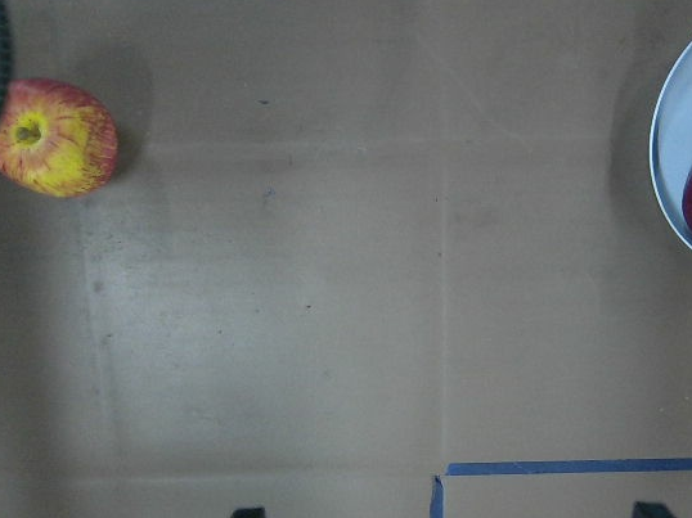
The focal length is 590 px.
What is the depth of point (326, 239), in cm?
41.5
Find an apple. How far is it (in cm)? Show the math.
Location: (54, 144)
Edge pixels: (38, 190), (76, 88)
Span in the image = √((76 - 38)² + (190 - 88)²) = 109 px
Actual span ≈ 6.5 cm
Distance = focal length × actual span / span in the image = 590 × 6.5 / 109 = 35.2 cm
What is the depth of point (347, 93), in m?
0.396
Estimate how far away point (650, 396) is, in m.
0.441
